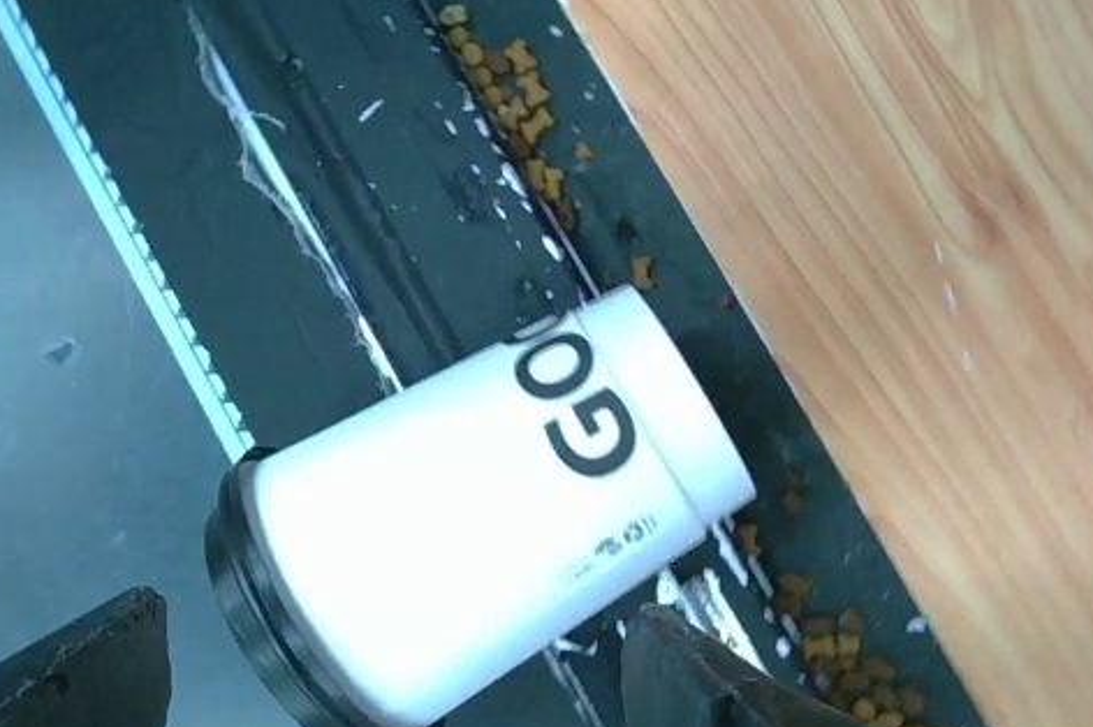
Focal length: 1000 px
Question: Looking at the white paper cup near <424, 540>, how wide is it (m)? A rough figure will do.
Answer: I'd put it at 0.07 meters.

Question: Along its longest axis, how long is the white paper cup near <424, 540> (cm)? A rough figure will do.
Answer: Estimated 12 centimeters.

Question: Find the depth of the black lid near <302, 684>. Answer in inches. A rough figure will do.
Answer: It's about 9 inches away.

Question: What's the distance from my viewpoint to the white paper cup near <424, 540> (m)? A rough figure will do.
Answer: Around 0.22 meters.

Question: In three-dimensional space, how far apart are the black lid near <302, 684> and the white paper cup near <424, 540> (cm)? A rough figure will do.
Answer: It's about 4 centimeters.

